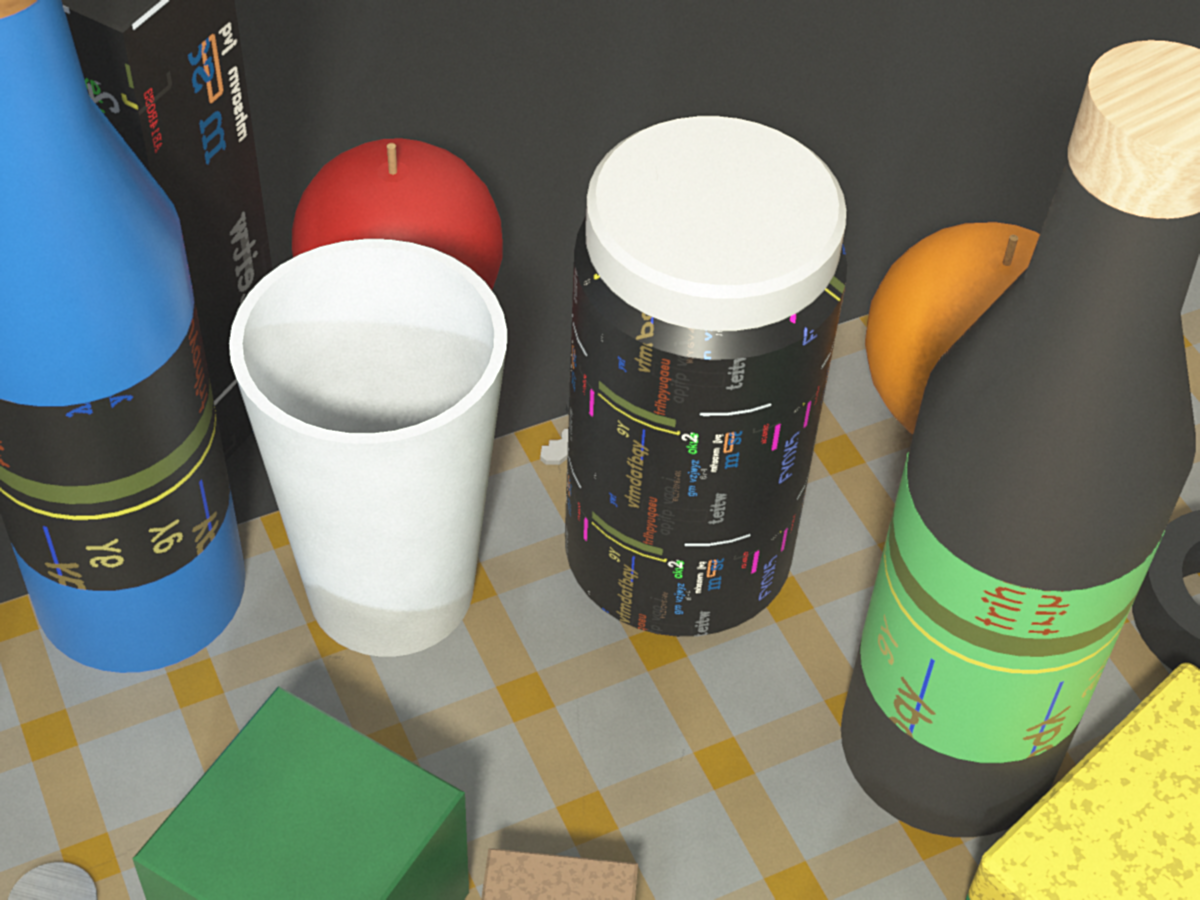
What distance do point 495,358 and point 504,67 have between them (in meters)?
0.26

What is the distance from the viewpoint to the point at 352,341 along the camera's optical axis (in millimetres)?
512

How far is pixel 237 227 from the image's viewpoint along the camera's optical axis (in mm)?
530

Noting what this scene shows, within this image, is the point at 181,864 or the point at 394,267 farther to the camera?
the point at 394,267

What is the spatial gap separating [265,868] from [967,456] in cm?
18.4

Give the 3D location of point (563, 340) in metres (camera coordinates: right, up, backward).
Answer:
(-0.012, 0.035, -0.619)

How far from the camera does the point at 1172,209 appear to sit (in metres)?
0.35

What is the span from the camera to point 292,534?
50.6 cm

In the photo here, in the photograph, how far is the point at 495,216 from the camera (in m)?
0.59

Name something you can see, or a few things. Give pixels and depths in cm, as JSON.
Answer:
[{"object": "jar", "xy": [698, 369], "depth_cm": 45.3}, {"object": "cup", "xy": [370, 375], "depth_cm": 52.2}]

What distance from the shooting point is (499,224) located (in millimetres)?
599

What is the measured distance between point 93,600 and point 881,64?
1.191ft

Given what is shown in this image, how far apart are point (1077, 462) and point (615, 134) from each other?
322mm

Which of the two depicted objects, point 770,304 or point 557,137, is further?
point 557,137

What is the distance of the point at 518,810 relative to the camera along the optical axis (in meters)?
0.51

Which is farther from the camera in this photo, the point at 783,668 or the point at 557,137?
the point at 557,137

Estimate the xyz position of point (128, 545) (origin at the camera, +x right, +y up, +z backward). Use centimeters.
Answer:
(-12.1, -2.4, -49.0)

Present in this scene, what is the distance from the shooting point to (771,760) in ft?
1.72
